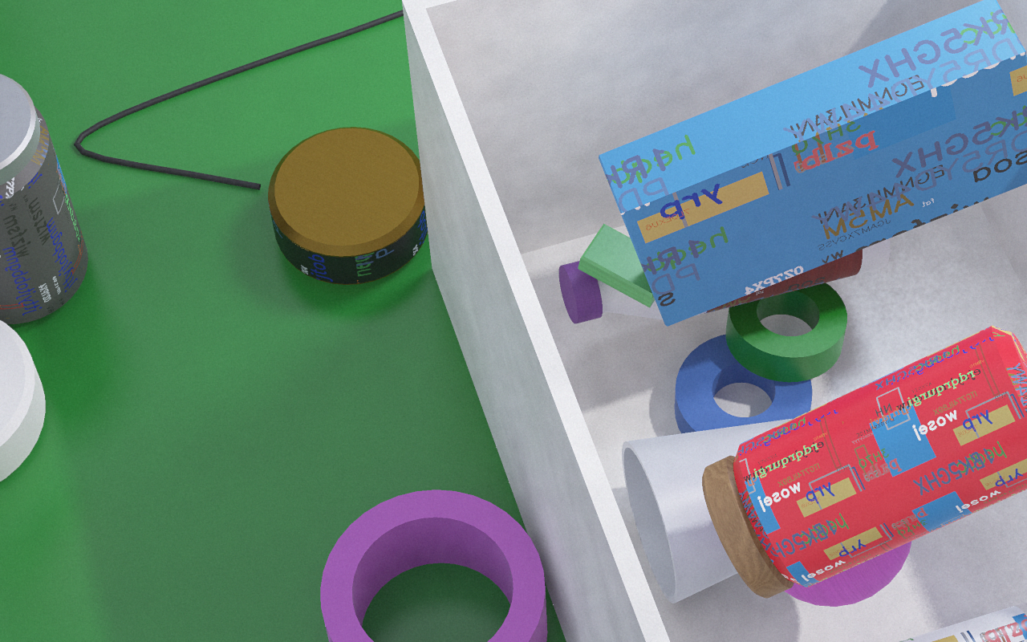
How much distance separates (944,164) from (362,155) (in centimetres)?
33.4

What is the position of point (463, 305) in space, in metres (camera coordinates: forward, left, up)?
(1.179, 0.025, 0.008)

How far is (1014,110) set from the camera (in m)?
1.068

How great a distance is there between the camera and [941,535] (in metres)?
1.169

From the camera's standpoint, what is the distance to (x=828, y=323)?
119.5 centimetres

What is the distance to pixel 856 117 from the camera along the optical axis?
1044 millimetres

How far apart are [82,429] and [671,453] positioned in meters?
0.317

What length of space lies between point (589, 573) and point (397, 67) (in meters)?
0.434

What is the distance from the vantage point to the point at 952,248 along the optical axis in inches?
49.67

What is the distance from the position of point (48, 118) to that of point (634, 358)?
366mm

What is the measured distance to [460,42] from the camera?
3.639 ft

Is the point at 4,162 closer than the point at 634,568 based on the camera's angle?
No

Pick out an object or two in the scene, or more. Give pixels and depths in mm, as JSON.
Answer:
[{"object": "jar", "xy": [875, 466], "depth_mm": 970}]

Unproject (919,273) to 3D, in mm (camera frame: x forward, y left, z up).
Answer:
(1254, -215, 25)

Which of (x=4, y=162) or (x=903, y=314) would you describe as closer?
(x=4, y=162)

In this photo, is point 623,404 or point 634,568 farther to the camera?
point 623,404

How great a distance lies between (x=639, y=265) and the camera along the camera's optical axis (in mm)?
1146

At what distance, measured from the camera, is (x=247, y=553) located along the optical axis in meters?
1.181
